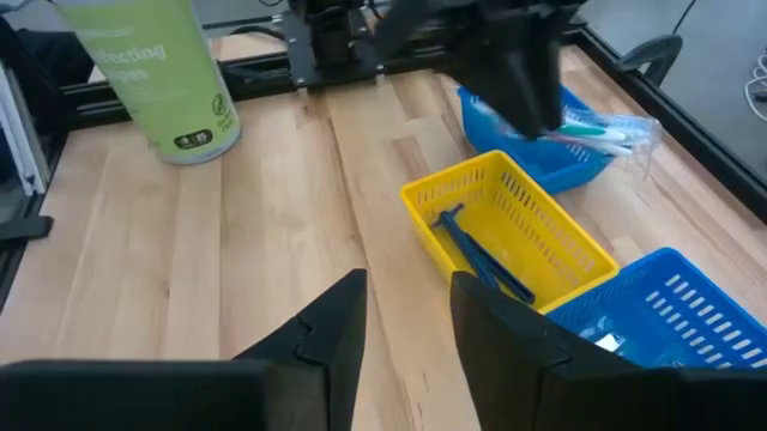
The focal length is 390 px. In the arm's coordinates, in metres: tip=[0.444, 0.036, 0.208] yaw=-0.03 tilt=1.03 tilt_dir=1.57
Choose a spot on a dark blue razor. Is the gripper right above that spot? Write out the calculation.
Dark blue razor: pixel (484, 259)
Where the gripper would land: (411, 430)
Error right in the image ~ 0.072 m
Error up in the image ~ 0.134 m
Image right, in the arm's axes = (cos(yaw), sin(yaw)) = (cos(-0.03), sin(-0.03)) = (1.000, -0.030)
Image up, in the arm's axes = (-sin(yaw), cos(yaw)) = (0.030, 1.000)
Move = error right * image right + error up * image up = 0.072 * (1.000, -0.030) + 0.134 * (0.030, 1.000) = (0.076, 0.132) m
Goal = tip + move = (0.444, 0.036) + (0.076, 0.132) = (0.520, 0.168) m
Distance to move = sqrt(0.076**2 + 0.132**2) = 0.152 m
Lined up (within 0.02 m)? 0.152 >= 0.02, so no
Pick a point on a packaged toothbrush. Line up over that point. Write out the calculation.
Packaged toothbrush: pixel (601, 126)
Where the gripper would land: (411, 430)
Error right in the image ~ 0.194 m
Error up in the image ~ 0.246 m
Image right, in the arm's axes = (cos(yaw), sin(yaw)) = (cos(-0.03), sin(-0.03)) = (1.000, -0.030)
Image up, in the arm's axes = (-sin(yaw), cos(yaw)) = (0.030, 1.000)
Move = error right * image right + error up * image up = 0.194 * (1.000, -0.030) + 0.246 * (0.030, 1.000) = (0.201, 0.240) m
Goal = tip + move = (0.444, 0.036) + (0.201, 0.240) = (0.645, 0.276) m
Distance to move = sqrt(0.201**2 + 0.240**2) = 0.313 m
Lined up to begin with (within 0.02 m)? 0.313 >= 0.02, so no
